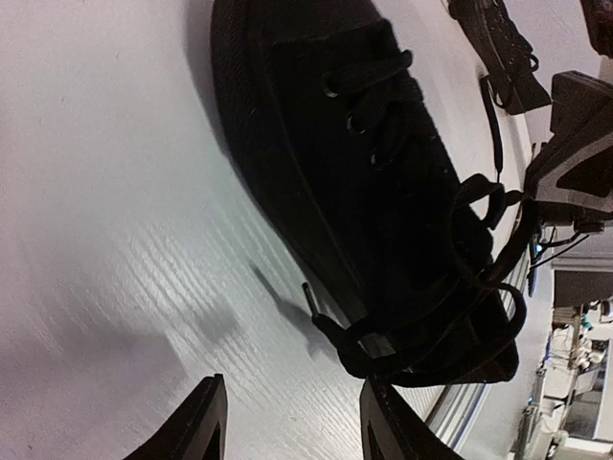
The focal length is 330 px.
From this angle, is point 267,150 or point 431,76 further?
point 431,76

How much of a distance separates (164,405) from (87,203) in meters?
0.075

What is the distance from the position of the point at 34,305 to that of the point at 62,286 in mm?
12

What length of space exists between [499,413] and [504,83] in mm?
492

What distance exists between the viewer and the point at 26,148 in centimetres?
7.3

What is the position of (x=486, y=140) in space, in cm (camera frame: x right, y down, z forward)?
(21.2, -9.5, 32.0)

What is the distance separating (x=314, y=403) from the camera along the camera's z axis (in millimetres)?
146

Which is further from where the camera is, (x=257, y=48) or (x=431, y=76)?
(x=431, y=76)

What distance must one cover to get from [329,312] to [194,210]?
0.264 ft

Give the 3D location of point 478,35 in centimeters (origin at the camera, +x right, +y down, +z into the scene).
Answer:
(21.3, -22.3, 30.2)

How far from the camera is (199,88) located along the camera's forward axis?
11.1cm

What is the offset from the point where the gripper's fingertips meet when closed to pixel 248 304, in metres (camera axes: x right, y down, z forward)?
(-0.020, -0.020, 0.031)

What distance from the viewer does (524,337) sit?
460 millimetres

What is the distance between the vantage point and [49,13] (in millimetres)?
72

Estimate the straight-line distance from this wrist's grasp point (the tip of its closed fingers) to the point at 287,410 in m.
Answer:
0.055

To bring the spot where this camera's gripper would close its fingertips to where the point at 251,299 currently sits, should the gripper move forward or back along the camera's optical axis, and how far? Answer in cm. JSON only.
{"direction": "forward", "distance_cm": 3.1}

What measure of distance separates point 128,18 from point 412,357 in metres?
0.177

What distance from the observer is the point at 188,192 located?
109mm

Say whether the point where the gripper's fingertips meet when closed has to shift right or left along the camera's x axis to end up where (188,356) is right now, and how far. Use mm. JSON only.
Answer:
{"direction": "left", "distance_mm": 40}

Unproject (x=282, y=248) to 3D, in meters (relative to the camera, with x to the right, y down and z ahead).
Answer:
(-0.007, 0.010, 0.135)

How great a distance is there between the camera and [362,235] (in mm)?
119

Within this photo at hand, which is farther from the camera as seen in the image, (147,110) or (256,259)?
(256,259)

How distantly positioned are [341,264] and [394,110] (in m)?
0.062

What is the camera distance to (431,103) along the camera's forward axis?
230 millimetres

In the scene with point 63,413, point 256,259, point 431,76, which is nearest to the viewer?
point 63,413

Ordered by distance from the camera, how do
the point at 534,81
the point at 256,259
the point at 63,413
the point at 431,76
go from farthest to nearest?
the point at 534,81
the point at 431,76
the point at 256,259
the point at 63,413

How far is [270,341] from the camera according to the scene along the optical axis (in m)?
0.131
